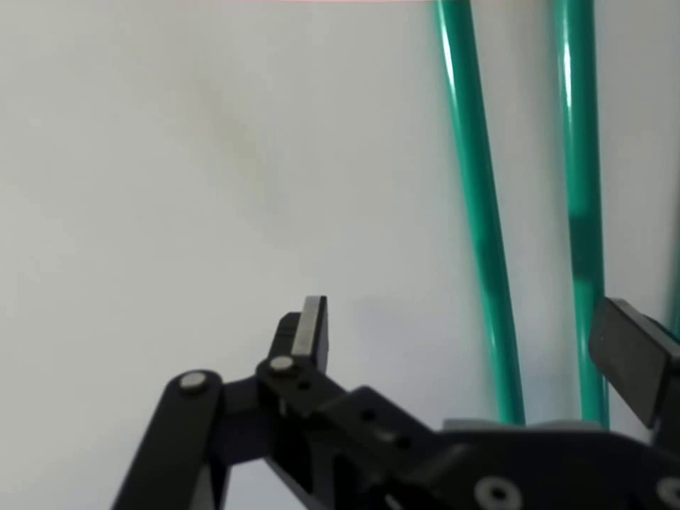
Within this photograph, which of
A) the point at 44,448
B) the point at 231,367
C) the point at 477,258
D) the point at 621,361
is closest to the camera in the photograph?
the point at 621,361

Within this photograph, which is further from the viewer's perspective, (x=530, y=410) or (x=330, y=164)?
(x=530, y=410)

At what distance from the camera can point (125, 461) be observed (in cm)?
20.7

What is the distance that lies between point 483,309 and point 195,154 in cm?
10.9

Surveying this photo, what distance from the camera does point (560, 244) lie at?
0.523ft

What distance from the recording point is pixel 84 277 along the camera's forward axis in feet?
0.557

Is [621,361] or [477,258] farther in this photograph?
[477,258]

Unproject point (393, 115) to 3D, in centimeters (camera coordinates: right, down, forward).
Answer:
(1.6, -4.1, 14.3)

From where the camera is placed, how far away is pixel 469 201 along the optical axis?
0.151 m

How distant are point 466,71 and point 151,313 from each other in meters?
0.132

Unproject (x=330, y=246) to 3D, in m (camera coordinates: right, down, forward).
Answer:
(-0.003, -0.003, 0.162)

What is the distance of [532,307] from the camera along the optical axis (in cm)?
17.0

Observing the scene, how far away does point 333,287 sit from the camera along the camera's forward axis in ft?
0.554

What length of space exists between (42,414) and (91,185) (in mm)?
102

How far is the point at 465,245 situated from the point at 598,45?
69 mm

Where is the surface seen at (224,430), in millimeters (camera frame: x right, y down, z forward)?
(-25, 38, 106)

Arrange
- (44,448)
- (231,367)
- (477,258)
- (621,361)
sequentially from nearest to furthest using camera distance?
1. (621,361)
2. (477,258)
3. (231,367)
4. (44,448)

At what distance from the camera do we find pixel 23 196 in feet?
0.518

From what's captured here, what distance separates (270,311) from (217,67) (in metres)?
0.082

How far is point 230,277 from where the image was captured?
16.8 centimetres

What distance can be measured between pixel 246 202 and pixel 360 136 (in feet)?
0.137

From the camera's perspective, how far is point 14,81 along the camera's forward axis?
14.3 cm

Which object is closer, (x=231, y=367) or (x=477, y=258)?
(x=477, y=258)
